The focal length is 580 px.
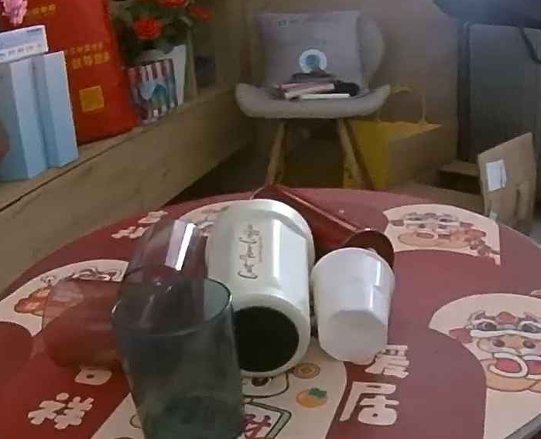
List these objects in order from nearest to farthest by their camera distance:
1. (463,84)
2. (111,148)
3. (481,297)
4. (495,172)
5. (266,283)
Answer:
(266,283) < (481,297) < (111,148) < (495,172) < (463,84)

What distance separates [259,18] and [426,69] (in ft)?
2.013

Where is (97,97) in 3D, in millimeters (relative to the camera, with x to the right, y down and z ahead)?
(-404, -301, 1309)

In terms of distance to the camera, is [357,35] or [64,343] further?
[357,35]

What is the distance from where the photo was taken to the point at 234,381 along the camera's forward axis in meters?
0.318

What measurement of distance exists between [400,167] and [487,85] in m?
0.456

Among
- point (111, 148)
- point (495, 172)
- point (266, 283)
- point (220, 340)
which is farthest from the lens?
point (495, 172)

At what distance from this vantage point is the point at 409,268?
1.780 ft

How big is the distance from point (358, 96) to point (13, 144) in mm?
1046

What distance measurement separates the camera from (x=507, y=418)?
32.5 cm

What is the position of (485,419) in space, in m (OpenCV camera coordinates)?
(0.135, 0.121, 0.326)

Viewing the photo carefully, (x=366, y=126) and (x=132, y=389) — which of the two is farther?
(x=366, y=126)

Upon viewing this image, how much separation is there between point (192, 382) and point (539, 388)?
0.232 m

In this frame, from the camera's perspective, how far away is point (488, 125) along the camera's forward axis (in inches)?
70.87

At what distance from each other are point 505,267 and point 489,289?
0.059 metres

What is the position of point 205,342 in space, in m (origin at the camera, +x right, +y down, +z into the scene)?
(-0.034, 0.063, 0.295)

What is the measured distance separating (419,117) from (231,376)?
1885 mm

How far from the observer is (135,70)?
142.2 centimetres

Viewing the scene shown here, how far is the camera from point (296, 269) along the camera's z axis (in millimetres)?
410

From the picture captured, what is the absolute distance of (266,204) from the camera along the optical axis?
0.472m

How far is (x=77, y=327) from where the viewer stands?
39.8 centimetres

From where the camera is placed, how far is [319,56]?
184.5 centimetres

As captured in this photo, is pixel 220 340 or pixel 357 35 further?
pixel 357 35
